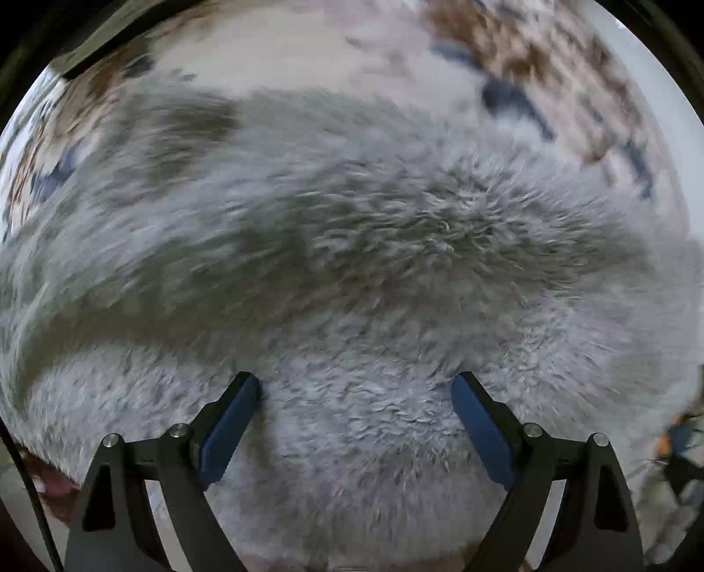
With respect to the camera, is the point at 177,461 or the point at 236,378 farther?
the point at 236,378

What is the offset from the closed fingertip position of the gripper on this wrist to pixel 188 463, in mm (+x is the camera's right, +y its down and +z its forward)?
(-47, 12, -74)

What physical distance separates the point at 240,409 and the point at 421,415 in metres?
0.076

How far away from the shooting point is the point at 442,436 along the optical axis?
4.17 inches

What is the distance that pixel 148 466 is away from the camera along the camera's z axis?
5.2 cm

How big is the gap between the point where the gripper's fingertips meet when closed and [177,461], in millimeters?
92

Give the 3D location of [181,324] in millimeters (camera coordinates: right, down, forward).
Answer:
(-77, 11, 104)

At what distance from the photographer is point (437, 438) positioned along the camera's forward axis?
0.106m

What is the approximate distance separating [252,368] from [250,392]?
0.011 metres

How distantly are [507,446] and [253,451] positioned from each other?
102 millimetres

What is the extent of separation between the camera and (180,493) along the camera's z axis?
4.3 centimetres

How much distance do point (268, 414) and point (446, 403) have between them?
0.257 ft

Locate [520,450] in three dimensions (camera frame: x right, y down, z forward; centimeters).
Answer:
(5.1, 4.6, 6.1)

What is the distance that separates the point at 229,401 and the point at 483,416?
0.308 feet

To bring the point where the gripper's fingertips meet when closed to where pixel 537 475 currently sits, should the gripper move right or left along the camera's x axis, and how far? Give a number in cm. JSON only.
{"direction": "right", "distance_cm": 4.9}

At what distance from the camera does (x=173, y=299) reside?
4.01 inches

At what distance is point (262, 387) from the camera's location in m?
0.106

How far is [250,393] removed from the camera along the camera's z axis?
103 millimetres

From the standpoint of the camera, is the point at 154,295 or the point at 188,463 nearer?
the point at 188,463

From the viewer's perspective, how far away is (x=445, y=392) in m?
0.109

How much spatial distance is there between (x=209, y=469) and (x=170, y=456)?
13 mm

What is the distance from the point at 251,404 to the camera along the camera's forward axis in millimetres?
104

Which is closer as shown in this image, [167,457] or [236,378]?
[167,457]

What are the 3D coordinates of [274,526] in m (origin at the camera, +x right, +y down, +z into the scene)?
(-0.038, 0.111, 0.093)
